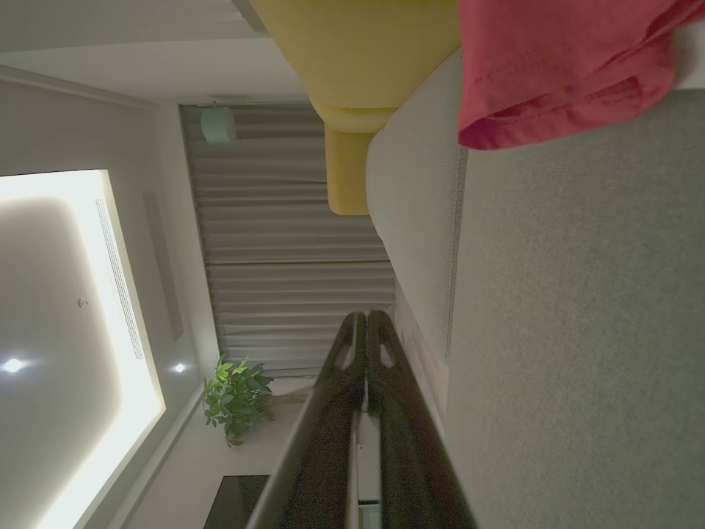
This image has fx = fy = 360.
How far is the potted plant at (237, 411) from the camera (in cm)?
332.2
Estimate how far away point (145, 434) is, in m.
3.179
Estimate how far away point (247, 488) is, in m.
2.773
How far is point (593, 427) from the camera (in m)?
0.179
